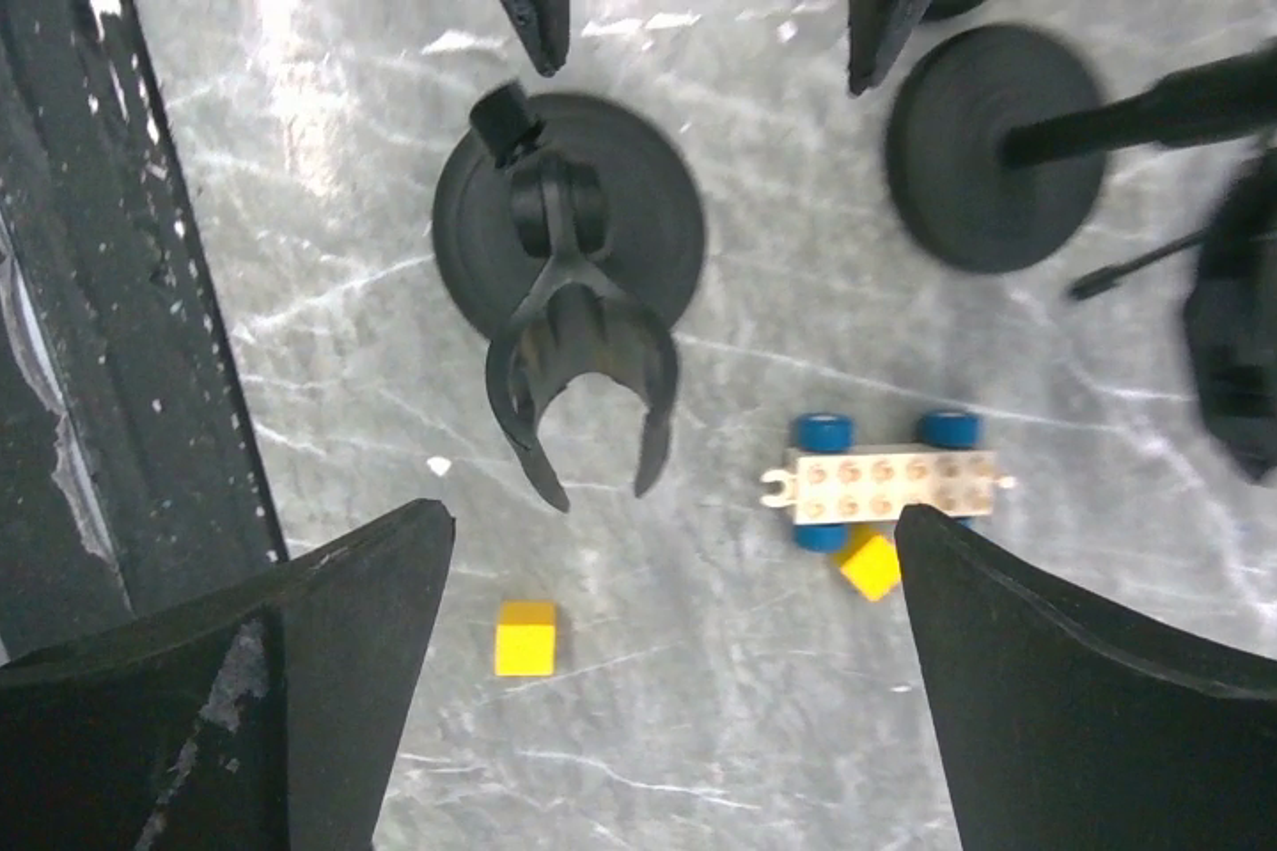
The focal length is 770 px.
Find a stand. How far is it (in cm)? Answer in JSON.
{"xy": [566, 199], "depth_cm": 14.9}
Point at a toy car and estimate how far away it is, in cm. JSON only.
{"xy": [843, 483], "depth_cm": 35.0}
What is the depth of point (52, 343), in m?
0.308
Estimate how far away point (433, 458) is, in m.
0.344
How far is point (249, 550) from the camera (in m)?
0.337
